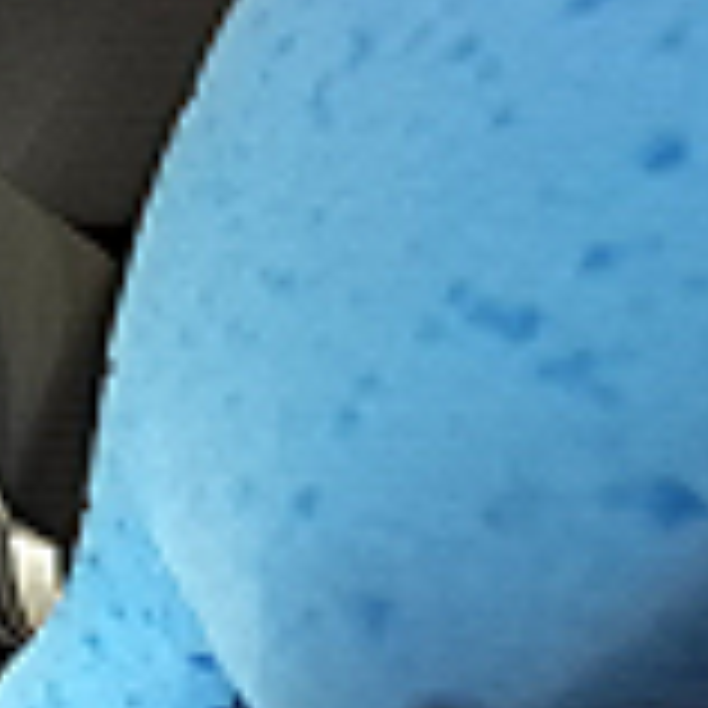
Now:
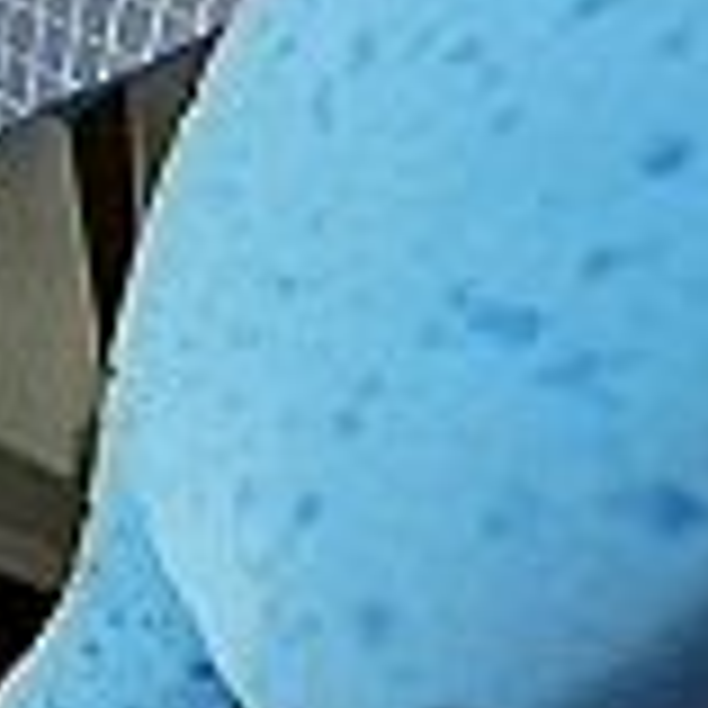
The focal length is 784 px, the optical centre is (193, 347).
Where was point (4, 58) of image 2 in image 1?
out of view
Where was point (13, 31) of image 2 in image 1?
out of view
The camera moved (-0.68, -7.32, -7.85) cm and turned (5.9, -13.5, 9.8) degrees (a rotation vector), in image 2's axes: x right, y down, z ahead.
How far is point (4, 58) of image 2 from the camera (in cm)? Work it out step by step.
Same point in image 1: out of view, so can't triangulate
Depth ≈ 89.2 cm
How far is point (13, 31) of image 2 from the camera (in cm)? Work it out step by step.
Same point in image 1: out of view, so can't triangulate
Depth ≈ 87.1 cm
